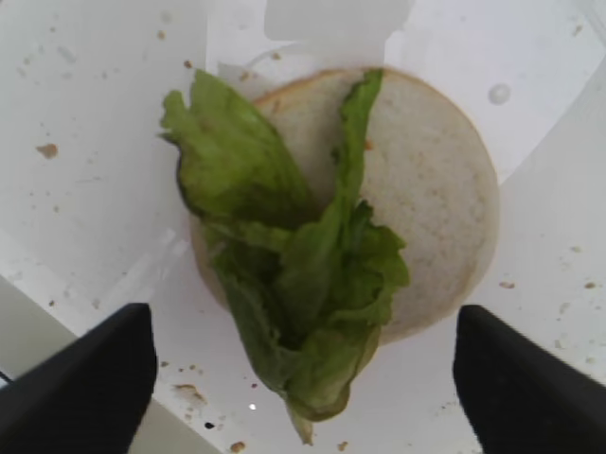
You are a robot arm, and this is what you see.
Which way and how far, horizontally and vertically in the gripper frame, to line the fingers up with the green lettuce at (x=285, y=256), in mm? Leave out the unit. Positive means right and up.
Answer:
-5, 20
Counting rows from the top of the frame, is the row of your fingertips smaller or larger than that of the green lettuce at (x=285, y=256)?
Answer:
larger
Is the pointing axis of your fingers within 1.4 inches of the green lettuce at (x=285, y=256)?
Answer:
yes
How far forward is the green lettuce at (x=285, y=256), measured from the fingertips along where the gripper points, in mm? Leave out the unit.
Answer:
7
